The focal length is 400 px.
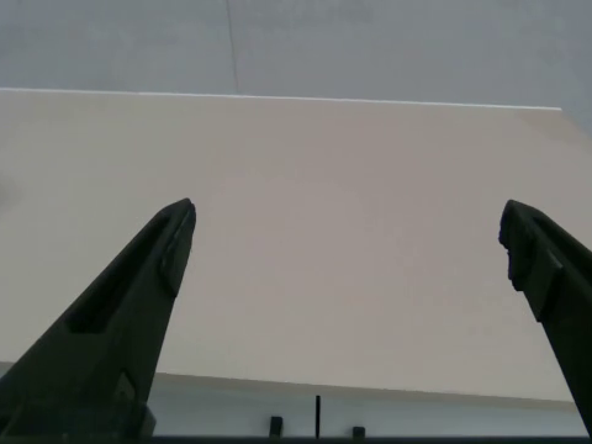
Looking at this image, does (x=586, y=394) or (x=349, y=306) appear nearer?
(x=586, y=394)

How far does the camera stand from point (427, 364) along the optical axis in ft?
1.051

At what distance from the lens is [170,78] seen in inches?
31.14

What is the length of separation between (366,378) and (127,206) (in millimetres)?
318

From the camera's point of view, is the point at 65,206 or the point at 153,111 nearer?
the point at 65,206

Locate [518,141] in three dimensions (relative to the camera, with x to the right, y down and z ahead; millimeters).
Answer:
(328, -119, 573)

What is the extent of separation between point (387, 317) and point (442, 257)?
3.88 inches

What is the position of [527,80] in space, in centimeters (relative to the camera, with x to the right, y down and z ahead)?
(42.8, -26.2, 71.8)

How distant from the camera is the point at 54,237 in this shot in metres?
0.433

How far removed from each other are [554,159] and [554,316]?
21.58 inches

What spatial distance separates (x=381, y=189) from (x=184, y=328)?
0.893 feet

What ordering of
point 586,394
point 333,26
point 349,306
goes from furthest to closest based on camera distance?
point 333,26, point 349,306, point 586,394

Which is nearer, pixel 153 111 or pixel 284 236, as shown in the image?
pixel 284 236

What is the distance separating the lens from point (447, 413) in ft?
1.054

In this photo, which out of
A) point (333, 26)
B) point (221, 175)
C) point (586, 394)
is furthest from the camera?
point (333, 26)

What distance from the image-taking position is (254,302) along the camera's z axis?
368 mm

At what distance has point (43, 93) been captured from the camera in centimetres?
69.6

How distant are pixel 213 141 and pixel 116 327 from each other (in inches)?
20.06

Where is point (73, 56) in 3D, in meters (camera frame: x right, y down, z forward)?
(-0.421, -0.315, 0.790)

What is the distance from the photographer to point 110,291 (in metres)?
0.086

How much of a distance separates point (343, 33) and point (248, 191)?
1.293 ft

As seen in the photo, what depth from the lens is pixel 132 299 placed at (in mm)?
82

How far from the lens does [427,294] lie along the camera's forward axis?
1.220 ft
